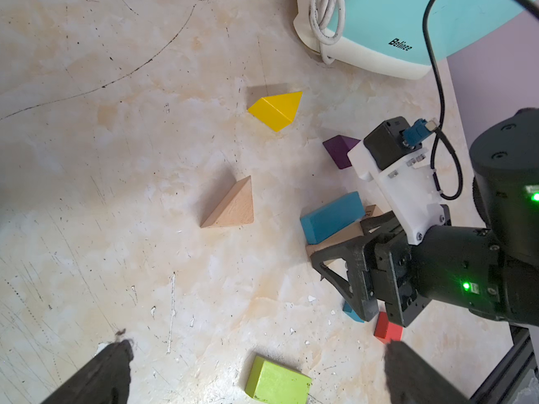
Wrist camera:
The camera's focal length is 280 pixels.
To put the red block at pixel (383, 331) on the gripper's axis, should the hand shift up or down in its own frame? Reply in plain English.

The gripper should go down.

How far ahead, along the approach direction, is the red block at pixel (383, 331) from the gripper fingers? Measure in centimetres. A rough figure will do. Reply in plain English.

17 centimetres along the approach axis.

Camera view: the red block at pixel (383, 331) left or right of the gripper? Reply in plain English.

From what I can see, right.

